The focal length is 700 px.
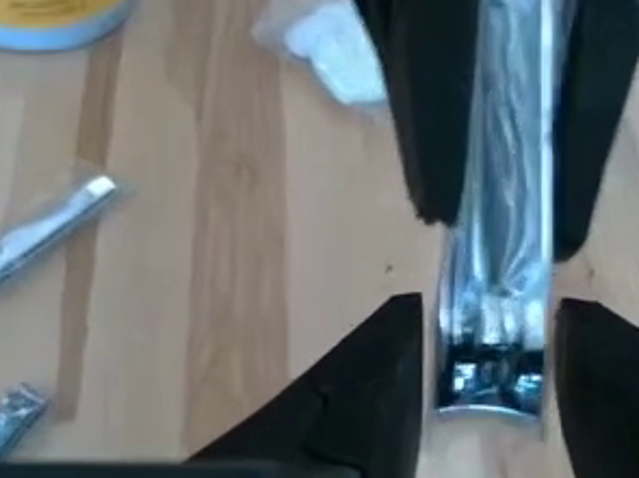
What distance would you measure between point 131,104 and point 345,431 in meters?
0.36

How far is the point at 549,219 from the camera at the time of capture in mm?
97

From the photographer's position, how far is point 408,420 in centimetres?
8.4

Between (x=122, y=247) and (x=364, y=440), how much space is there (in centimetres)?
31.0

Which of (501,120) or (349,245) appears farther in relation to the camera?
(349,245)

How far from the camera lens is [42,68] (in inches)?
15.75

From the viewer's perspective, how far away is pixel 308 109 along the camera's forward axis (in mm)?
406

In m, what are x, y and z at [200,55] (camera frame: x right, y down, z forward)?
(-0.067, -0.106, 0.415)

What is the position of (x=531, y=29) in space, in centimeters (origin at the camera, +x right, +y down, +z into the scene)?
(3.2, -3.2, 10.2)

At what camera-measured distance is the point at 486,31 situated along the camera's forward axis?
0.337ft

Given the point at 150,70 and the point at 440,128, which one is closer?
the point at 440,128

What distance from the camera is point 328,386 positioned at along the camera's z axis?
75mm

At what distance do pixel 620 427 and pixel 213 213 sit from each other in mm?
309

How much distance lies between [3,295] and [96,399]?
6.6 cm

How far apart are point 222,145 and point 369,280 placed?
0.356 feet

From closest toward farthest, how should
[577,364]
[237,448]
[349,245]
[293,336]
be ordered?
[237,448]
[577,364]
[293,336]
[349,245]

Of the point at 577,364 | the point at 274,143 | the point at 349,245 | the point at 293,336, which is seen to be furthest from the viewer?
the point at 274,143

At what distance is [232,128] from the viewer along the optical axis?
39.5 centimetres

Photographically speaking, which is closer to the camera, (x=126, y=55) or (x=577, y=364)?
(x=577, y=364)

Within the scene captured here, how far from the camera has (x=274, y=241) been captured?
367 millimetres

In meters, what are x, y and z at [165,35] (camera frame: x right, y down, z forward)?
(-0.087, -0.118, 0.419)

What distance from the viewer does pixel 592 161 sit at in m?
0.10
